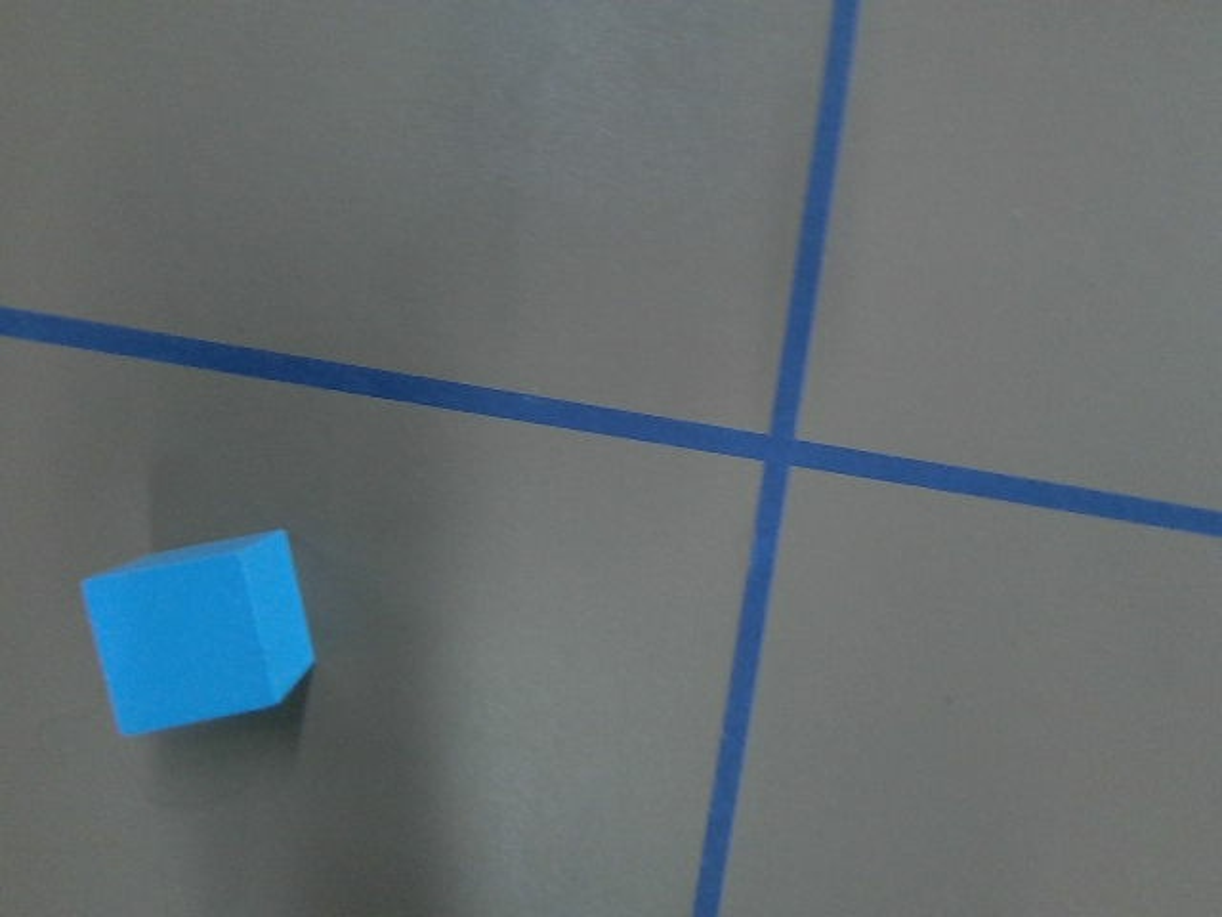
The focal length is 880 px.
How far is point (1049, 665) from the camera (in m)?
0.347
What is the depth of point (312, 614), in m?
0.320
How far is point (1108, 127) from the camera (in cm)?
33.9
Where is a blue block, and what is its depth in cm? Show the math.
Location: (201, 631)
Edge pixels: (99, 655), (302, 609)
Apparent size = sqrt((302 - 99)^2 + (655 - 609)^2) = 208 px
Real size: about 6.5 cm
Distance from the camera = focal length * real size / apparent size = 880 * 6.5 / 208 = 27.5 cm
